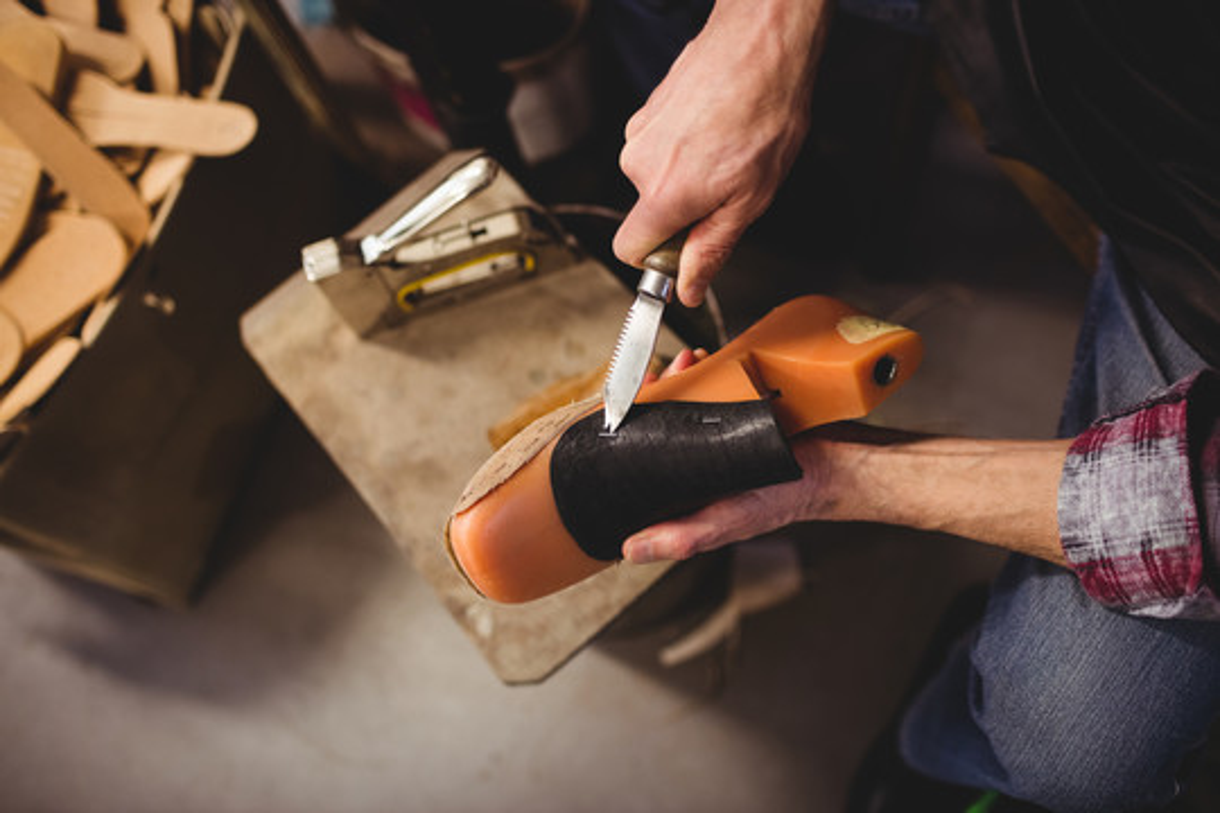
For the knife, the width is 17 mm.
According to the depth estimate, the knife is 444 mm from the camera.
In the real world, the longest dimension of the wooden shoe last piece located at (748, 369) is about 262 mm.
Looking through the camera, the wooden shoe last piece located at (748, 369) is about 462 mm away.
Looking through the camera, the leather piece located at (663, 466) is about 442 mm away.
